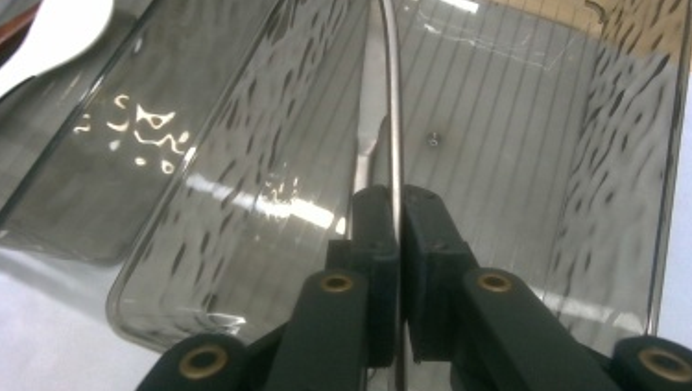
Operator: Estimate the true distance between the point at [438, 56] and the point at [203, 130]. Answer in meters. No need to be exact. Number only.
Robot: 0.15
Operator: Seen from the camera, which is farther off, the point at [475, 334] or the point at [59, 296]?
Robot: point at [59, 296]
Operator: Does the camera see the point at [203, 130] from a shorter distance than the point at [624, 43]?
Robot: yes
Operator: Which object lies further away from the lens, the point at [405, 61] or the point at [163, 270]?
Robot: point at [405, 61]
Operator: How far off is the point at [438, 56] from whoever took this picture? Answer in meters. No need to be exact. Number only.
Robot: 0.23
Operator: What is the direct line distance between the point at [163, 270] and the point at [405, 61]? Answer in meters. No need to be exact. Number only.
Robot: 0.17
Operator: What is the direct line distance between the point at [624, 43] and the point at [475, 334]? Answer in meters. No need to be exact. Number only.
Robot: 0.21
